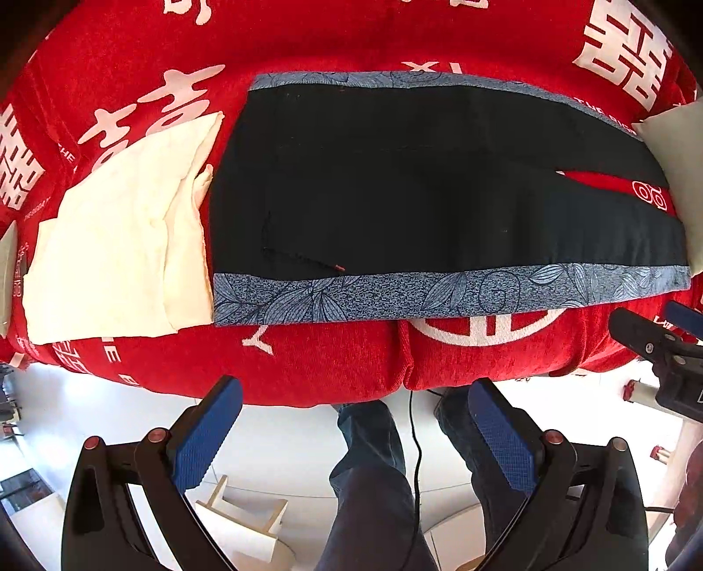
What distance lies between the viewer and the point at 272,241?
251 millimetres

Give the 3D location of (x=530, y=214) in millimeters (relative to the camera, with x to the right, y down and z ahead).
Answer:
(169, -81, 210)

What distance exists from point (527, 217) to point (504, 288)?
74 millimetres

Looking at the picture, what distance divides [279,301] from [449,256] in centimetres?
16.4

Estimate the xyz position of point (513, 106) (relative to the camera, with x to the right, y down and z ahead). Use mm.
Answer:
(235, -286, 273)

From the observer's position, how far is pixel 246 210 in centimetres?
25.5

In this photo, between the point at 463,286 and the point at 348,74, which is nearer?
the point at 463,286

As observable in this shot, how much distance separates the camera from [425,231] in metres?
0.237

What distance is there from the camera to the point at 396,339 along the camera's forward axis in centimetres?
27.5

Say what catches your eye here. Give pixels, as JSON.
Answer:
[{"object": "black cable", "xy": [416, 461]}]

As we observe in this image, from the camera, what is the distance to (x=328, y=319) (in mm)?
252

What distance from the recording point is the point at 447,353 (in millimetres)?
275

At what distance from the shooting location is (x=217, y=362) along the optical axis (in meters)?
0.288

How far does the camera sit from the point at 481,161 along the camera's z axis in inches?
8.55

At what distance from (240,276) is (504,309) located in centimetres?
26.3

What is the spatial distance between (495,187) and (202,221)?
1.034 ft
